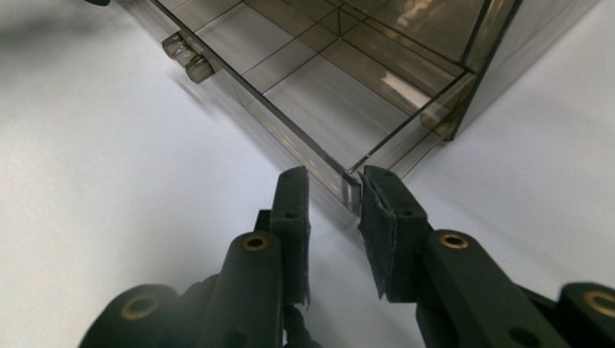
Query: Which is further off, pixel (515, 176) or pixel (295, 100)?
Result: pixel (295, 100)
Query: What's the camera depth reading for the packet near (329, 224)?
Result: I can't answer that: there isn't a packet in the photo.
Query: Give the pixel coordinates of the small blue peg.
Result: I don't see a small blue peg.
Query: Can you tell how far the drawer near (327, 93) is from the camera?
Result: 15.7 centimeters
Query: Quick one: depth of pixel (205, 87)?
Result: 17.1 centimeters
